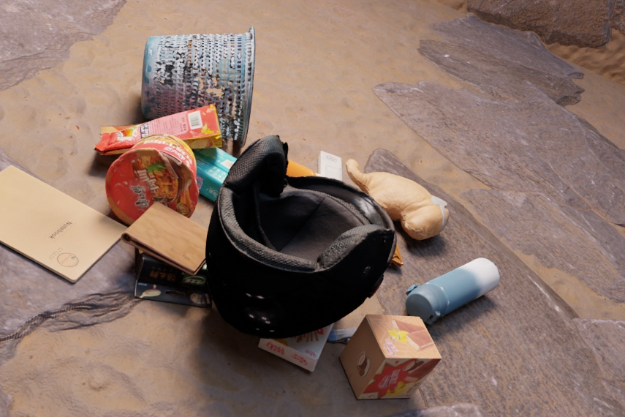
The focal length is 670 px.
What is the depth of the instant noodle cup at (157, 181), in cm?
103.4
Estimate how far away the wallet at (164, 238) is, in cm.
94.7
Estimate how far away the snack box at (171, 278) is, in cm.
96.6
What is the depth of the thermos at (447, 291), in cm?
115.2
